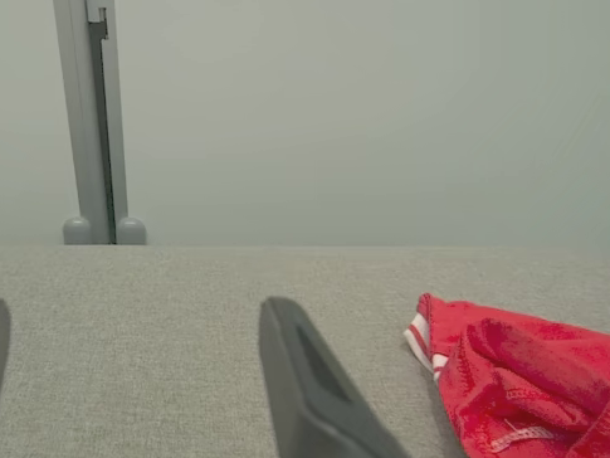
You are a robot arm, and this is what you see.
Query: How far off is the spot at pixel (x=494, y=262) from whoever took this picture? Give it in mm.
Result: About 515 mm.
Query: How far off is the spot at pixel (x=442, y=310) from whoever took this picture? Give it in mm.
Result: About 378 mm.
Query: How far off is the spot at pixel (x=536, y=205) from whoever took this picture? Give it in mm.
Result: About 872 mm.
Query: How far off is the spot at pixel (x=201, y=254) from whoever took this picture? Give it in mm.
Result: About 484 mm.
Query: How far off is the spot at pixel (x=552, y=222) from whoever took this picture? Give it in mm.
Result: About 885 mm.
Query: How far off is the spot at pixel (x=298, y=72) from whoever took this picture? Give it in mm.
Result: About 756 mm.
